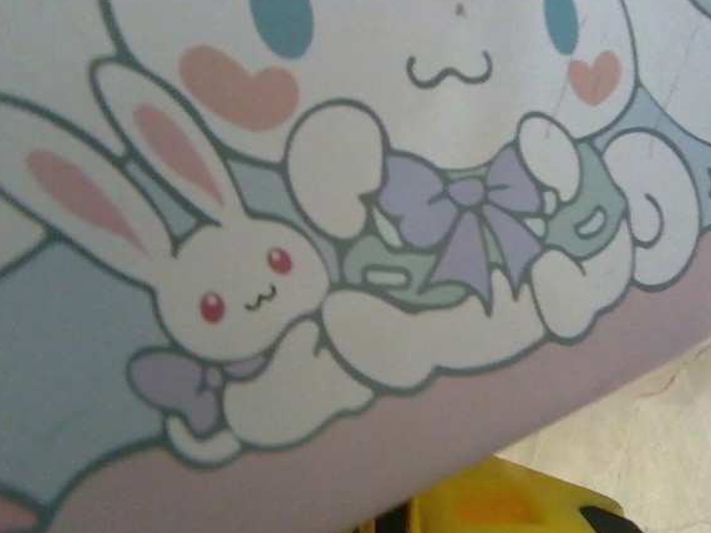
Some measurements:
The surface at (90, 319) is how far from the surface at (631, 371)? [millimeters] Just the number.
60

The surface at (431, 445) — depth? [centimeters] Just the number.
4.8

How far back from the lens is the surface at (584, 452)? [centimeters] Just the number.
16.6

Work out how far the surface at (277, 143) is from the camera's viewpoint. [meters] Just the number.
0.043

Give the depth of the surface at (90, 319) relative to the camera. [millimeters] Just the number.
35

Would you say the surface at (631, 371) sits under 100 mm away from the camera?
Yep

